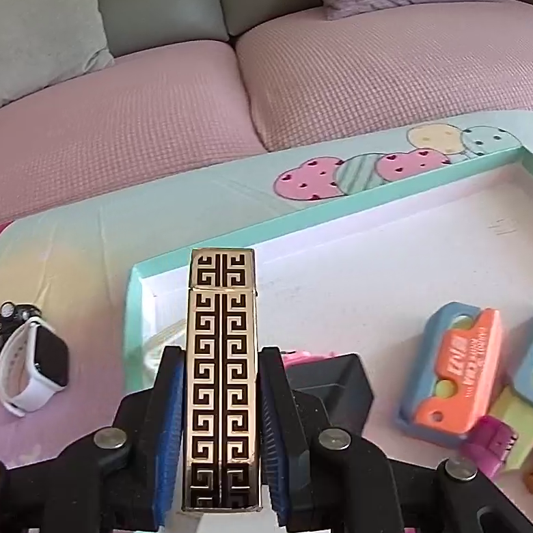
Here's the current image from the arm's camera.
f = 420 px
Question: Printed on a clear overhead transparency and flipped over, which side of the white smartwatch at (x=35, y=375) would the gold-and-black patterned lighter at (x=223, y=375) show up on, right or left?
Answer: left

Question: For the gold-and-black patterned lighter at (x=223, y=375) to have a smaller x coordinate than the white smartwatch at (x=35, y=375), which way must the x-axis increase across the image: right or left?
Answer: left

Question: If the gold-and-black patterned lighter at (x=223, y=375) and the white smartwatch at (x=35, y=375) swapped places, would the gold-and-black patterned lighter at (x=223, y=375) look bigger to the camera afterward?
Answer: no

